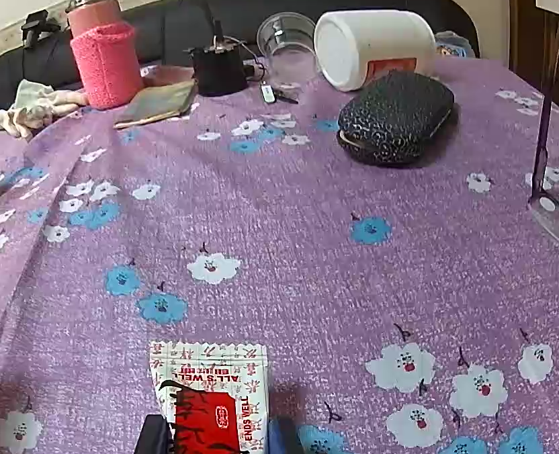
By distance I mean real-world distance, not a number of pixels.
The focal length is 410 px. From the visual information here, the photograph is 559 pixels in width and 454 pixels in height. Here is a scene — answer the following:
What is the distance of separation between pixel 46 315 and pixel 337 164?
210 millimetres

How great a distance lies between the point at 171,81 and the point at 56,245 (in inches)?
14.11

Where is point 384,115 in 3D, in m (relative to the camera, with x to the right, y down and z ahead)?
(0.075, -0.081, 0.280)

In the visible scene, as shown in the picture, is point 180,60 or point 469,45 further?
point 180,60

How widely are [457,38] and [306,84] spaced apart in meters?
0.870

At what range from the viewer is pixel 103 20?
1.467ft

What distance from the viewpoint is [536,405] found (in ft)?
0.430

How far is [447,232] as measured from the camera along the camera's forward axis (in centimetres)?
21.8

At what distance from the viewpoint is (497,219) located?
0.224 metres

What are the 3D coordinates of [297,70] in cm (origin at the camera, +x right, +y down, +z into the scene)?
(2.6, -18.1, 45.4)

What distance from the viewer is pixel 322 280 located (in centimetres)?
19.6

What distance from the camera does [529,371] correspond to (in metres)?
0.144

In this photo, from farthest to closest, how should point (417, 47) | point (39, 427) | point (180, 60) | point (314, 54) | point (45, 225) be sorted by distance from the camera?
point (180, 60), point (314, 54), point (417, 47), point (45, 225), point (39, 427)

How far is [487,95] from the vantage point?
1.273 ft

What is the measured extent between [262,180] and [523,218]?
17.1 cm

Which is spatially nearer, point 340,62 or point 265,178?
point 265,178

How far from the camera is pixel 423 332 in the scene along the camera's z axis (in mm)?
166

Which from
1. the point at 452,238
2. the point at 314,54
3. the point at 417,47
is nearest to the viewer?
the point at 452,238

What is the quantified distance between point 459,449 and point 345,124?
215 millimetres

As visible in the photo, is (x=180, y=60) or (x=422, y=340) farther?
(x=180, y=60)

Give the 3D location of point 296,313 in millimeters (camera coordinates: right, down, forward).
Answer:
(8, 38, 180)

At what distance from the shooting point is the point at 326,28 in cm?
39.7

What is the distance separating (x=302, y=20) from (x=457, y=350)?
0.424 m
